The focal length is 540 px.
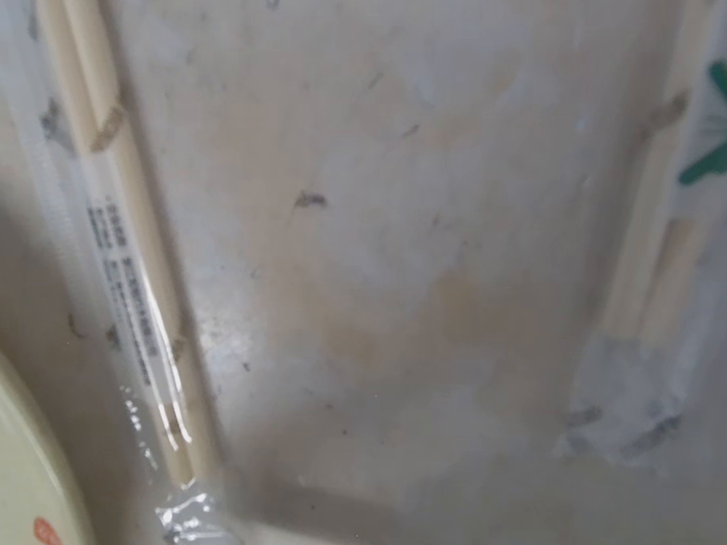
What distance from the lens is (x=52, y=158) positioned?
0.083m

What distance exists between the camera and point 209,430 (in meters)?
0.097

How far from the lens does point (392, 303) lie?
0.088 metres

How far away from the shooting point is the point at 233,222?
85 millimetres

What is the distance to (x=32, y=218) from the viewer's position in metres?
0.087

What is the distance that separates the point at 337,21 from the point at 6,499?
105mm

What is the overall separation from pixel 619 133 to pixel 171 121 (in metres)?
0.064

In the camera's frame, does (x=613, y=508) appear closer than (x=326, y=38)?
No

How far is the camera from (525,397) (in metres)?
0.092

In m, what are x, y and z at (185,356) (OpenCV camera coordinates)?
(-0.033, 0.014, 0.093)

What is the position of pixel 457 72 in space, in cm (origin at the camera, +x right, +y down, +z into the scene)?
(1.2, -2.6, 7.8)

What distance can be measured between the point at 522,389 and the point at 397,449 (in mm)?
23

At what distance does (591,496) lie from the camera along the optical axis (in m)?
0.097

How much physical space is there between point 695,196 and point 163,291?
0.262ft

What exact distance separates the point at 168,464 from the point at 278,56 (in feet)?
0.240

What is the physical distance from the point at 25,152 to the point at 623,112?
0.299 ft

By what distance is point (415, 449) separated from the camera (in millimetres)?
96

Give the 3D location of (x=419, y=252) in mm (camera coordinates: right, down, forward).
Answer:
(8, -3, 85)

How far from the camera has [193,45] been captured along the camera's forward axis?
3.06 inches
